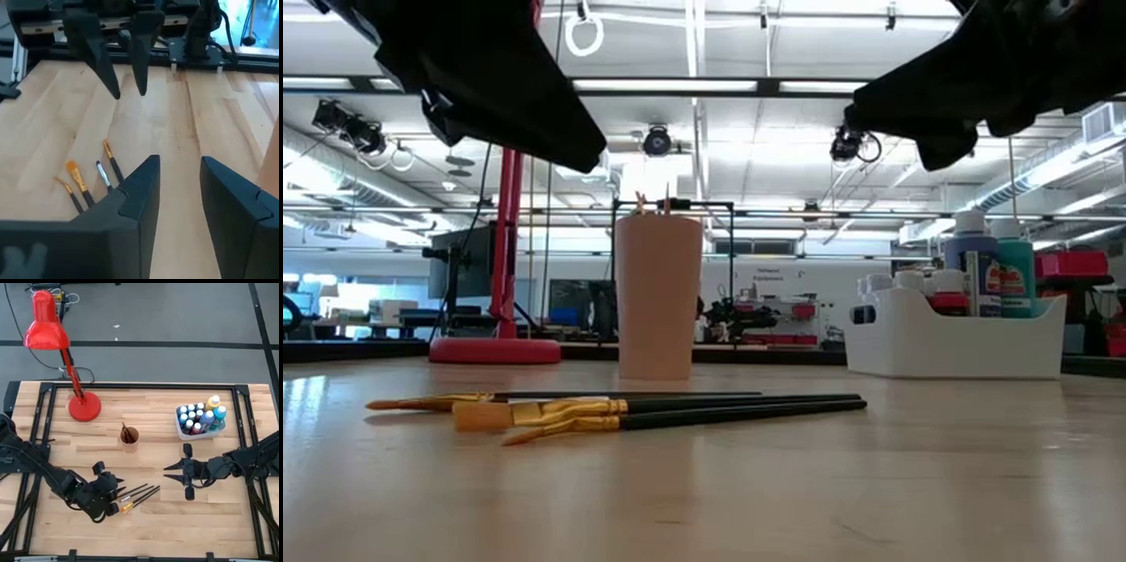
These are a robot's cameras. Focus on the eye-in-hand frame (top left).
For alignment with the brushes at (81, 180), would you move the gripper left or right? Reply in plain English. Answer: Hmm, left.
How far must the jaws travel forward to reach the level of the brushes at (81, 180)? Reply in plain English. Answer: 17.3 centimetres in the pointing direction.
